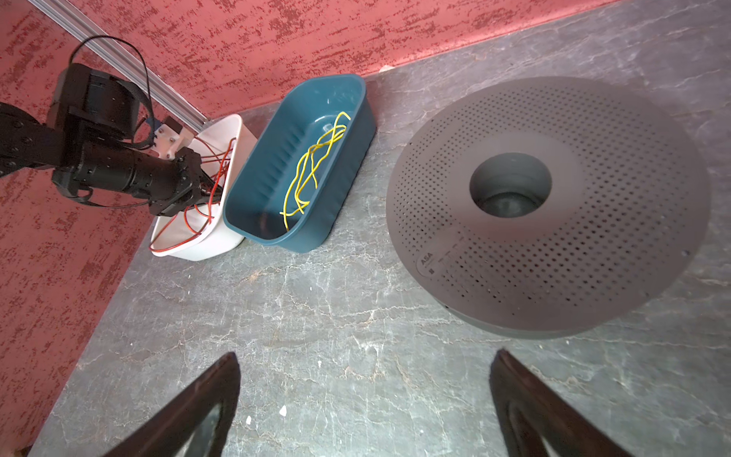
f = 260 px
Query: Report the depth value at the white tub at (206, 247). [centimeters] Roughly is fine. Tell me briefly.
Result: Relative to the camera, the white tub at (206, 247) sits at a depth of 39 centimeters.
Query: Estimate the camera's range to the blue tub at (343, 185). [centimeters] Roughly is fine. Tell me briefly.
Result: The blue tub at (343, 185) sits 34 centimeters from the camera.
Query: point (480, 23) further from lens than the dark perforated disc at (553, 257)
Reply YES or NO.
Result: YES
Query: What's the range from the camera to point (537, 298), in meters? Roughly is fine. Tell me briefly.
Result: From where the picture was taken, point (537, 298) is about 0.16 meters away.
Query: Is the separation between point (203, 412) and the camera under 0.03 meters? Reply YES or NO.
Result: NO
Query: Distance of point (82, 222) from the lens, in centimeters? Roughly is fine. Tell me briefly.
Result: From the viewpoint of this photo, point (82, 222) is 54 centimeters away.
